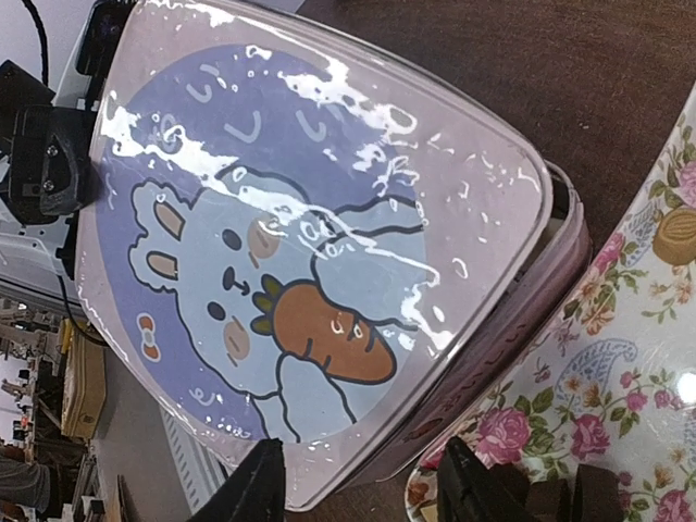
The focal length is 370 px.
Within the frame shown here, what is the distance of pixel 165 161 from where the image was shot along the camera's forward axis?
13.0cm

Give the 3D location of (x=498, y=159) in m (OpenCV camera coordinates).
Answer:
(0.037, -0.025, 0.088)

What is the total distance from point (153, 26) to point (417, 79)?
11.3 centimetres

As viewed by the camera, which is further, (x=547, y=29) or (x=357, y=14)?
(x=357, y=14)

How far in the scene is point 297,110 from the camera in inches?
4.22

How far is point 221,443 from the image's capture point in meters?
0.150

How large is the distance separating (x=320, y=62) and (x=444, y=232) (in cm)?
6.2

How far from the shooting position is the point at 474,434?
0.149 meters

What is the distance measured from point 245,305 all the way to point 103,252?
0.298ft

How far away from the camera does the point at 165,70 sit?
0.120m

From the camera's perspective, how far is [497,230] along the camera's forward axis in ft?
0.300

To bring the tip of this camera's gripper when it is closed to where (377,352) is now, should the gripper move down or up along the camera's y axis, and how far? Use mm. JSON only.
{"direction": "up", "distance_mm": 25}

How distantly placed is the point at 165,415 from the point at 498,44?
0.491 m

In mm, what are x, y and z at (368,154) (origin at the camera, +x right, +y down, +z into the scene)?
(4, -30, 103)

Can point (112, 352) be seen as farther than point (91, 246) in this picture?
Yes

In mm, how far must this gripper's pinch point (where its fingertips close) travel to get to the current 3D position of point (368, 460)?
47

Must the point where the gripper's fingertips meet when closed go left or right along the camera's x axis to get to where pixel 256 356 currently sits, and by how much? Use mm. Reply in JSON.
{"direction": "left", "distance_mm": 39}

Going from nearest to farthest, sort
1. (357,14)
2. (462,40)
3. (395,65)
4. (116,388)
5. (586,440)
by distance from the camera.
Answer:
(395,65), (586,440), (462,40), (357,14), (116,388)

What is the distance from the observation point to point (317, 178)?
111 millimetres

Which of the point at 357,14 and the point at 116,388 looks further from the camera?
the point at 116,388

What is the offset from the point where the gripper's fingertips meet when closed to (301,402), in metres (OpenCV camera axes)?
(-0.021, -0.001, 0.038)

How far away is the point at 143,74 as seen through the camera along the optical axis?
0.124 m

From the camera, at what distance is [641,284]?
4.90 inches

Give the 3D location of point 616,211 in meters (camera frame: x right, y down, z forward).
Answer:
(0.126, -0.022, 0.146)

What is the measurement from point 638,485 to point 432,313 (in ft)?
0.389

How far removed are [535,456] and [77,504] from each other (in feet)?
3.157

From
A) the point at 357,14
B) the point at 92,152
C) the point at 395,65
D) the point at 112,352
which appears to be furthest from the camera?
the point at 112,352
